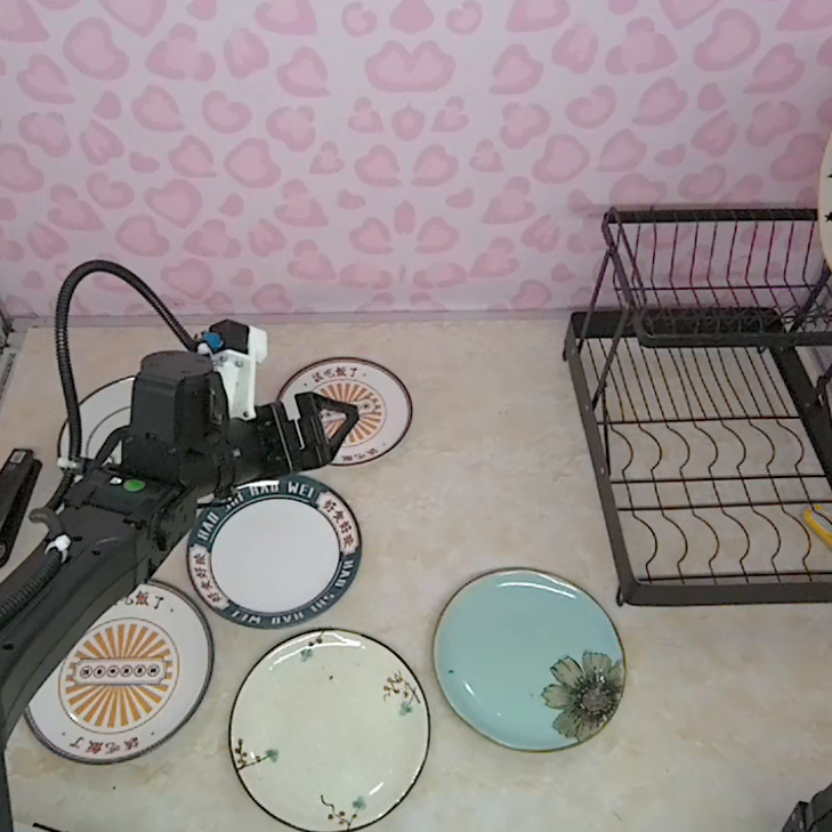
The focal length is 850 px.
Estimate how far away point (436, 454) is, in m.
1.084
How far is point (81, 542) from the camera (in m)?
0.570
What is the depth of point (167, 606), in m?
0.937
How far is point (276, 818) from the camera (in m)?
0.795
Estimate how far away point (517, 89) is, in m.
1.001
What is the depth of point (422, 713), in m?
0.854
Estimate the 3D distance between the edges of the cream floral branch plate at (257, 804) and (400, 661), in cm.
19.5
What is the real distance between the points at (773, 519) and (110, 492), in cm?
75.9
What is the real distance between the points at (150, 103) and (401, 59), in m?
0.301
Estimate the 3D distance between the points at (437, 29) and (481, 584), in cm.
61.9
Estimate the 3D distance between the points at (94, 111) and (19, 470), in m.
0.443
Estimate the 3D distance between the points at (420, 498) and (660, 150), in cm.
52.4
